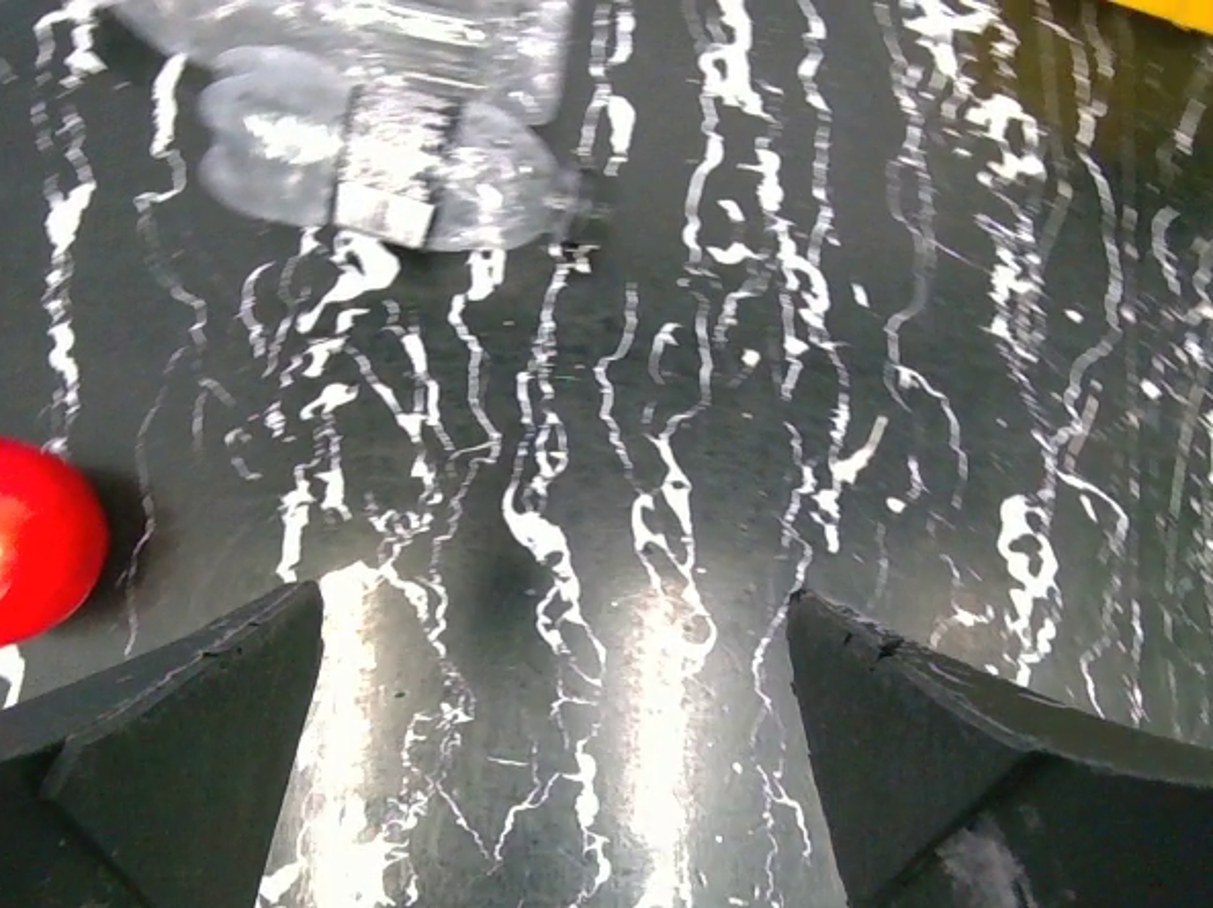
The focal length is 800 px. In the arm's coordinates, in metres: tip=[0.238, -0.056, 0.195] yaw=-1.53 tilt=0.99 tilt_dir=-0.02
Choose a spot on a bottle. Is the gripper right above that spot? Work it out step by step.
Bottle: pixel (397, 162)
Spot straight below the gripper: (519, 598)
Offset right in the image ≈ -0.049 m
Offset up in the image ≈ 0.157 m
Image right, in the arm's axes = (cos(yaw), sin(yaw)) = (cos(-1.53), sin(-1.53)) = (0.041, -0.999)
Image up, in the arm's axes = (-sin(yaw), cos(yaw)) = (0.999, 0.041)
Move = offset right × image right + offset up × image up = -0.049 × (0.041, -0.999) + 0.157 × (0.999, 0.041) = (0.155, 0.055) m
New position = tip + move = (0.238, -0.056) + (0.155, 0.055) = (0.393, -0.001) m
Distance to move = √(0.155² + 0.055²) = 0.164 m
Lined up (within 0.02 m)? 0.164 ≥ 0.02, so no
